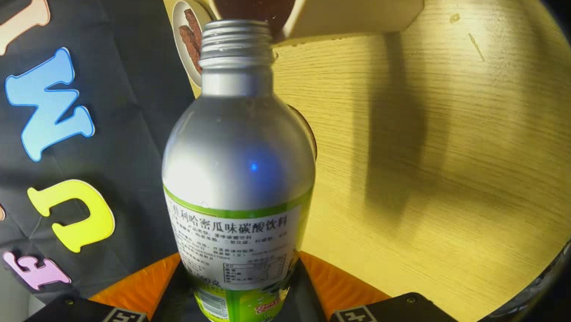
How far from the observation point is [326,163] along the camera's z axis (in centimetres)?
30.8

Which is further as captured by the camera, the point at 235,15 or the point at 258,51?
the point at 235,15

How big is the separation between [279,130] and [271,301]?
0.355 ft

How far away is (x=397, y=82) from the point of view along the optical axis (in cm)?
17.6

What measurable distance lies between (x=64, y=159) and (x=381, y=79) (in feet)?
2.80

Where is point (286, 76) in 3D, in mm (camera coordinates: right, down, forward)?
(5, -119, 283)

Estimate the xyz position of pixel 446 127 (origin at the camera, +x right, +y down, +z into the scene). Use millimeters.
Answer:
(128, -28, 158)

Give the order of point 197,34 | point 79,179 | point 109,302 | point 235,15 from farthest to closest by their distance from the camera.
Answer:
point 79,179 → point 197,34 → point 235,15 → point 109,302

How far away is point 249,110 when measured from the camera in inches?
3.16

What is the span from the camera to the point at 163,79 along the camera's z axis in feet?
2.05

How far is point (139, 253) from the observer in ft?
2.34

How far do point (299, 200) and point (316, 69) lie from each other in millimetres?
198

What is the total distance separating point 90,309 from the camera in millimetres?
52

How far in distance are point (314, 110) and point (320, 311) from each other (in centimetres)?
24.0

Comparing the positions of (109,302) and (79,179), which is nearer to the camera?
(109,302)

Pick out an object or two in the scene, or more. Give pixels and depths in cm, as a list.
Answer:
- small dish (187,41): 40.1 cm
- bottle (238,180): 7.5 cm

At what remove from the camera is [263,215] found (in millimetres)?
81

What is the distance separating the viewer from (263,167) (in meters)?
0.08
